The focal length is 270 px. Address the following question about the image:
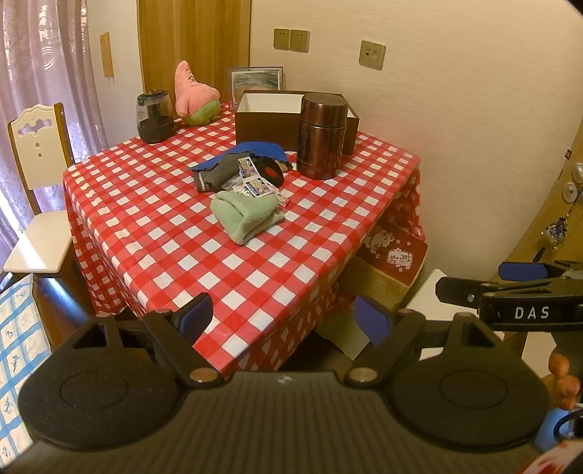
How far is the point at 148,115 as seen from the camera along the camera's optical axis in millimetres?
739

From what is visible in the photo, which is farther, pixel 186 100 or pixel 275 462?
pixel 186 100

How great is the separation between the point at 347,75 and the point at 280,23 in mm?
360

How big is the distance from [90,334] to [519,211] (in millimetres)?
1022

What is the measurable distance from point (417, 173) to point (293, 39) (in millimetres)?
675

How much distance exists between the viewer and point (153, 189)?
60.0 cm

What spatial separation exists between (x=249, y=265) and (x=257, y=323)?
0.366 feet

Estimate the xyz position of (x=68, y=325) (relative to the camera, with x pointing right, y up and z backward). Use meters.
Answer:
(-1.113, -0.473, -1.005)

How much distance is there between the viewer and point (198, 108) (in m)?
0.81

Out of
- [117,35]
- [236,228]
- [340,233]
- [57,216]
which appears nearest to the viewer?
[236,228]

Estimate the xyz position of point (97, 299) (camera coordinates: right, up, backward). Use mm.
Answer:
(-775, -274, -905)

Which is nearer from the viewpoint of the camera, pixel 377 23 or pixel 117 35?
pixel 377 23

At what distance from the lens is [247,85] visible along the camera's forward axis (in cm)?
93.8

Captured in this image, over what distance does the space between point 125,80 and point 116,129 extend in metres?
0.38

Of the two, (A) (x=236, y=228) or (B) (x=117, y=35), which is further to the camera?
(B) (x=117, y=35)

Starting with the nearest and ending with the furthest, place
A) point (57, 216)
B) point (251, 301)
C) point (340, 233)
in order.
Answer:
point (251, 301) < point (340, 233) < point (57, 216)

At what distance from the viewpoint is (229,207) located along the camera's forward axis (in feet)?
1.64

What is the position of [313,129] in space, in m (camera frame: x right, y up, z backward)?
(0.062, 0.231, -0.580)

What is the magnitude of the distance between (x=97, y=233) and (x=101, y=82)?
1085 millimetres

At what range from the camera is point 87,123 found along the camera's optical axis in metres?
1.24

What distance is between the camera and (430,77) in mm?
651

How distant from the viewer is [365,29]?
68.1 cm

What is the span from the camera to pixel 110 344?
6.4cm
